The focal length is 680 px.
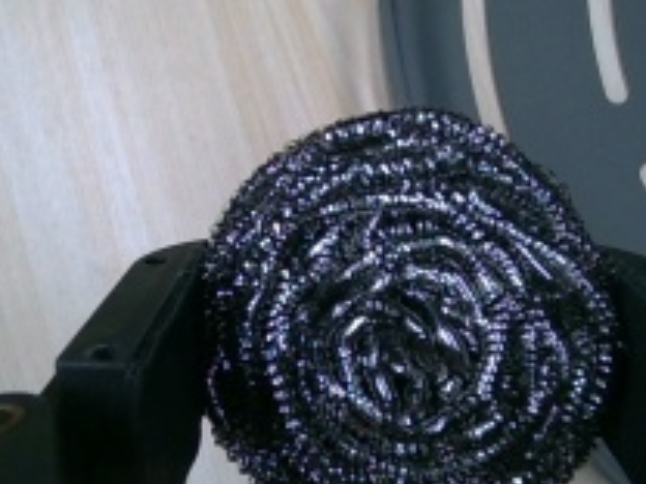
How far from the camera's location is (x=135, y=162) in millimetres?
223

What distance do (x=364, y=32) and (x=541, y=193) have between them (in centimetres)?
15.8

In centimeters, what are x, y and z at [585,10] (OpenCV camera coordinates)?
(8.4, -7.4, 21.4)

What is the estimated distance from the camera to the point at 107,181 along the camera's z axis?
0.223 meters

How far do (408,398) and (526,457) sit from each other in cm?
1.5

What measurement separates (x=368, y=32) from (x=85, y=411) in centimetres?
18.3

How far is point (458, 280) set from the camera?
7.0 cm

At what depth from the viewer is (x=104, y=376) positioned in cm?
6.0

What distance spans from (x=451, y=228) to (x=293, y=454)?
3.0 cm

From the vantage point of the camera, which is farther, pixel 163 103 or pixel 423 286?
pixel 163 103

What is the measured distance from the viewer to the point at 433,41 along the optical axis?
216mm

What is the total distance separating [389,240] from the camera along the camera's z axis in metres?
0.072

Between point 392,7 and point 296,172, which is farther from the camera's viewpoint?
point 392,7

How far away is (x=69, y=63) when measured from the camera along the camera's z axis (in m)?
0.226

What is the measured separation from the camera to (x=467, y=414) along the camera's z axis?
0.229 ft

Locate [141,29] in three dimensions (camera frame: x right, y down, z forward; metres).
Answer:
(-0.061, -0.071, 0.226)

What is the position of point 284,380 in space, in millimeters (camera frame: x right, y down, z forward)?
(-4, 15, 72)

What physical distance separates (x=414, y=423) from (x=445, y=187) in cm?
2.5

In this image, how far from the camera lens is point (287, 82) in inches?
8.70

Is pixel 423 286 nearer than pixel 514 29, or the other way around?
pixel 423 286
